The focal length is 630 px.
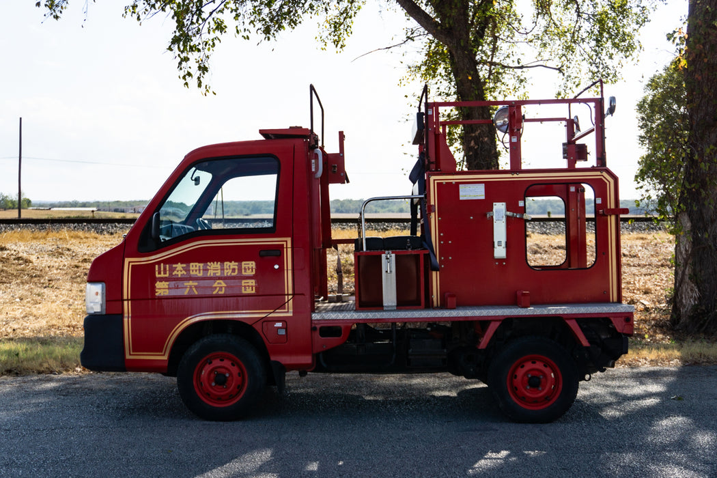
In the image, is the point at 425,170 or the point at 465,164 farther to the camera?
the point at 465,164

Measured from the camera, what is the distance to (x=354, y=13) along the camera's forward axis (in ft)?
46.2

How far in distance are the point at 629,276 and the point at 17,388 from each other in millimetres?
16210

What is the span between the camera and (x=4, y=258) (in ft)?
64.7

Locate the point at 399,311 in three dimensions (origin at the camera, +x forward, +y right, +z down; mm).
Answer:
(5777, 370, 662)

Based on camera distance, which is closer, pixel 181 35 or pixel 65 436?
pixel 65 436

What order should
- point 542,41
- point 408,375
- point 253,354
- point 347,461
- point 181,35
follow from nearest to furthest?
point 347,461
point 253,354
point 408,375
point 181,35
point 542,41

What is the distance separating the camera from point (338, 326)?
19.2 feet

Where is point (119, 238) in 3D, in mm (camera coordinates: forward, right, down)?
(24891, -9366, -13)

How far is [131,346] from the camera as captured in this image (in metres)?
5.85

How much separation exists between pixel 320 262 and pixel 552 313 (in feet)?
7.71

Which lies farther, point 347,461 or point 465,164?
point 465,164

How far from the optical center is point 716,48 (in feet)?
34.4

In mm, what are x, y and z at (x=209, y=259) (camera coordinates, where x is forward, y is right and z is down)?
(5820, -1363, 185)

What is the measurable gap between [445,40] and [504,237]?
7.17m

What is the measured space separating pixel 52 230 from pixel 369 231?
12.6 m

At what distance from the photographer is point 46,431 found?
5582 millimetres

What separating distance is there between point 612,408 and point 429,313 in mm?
2110

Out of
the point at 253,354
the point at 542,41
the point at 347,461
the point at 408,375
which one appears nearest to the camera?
the point at 347,461

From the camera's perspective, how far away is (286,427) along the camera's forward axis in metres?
5.71

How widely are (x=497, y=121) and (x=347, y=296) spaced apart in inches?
99.6

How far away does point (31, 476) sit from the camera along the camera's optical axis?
4.55 m

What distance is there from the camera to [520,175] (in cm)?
589
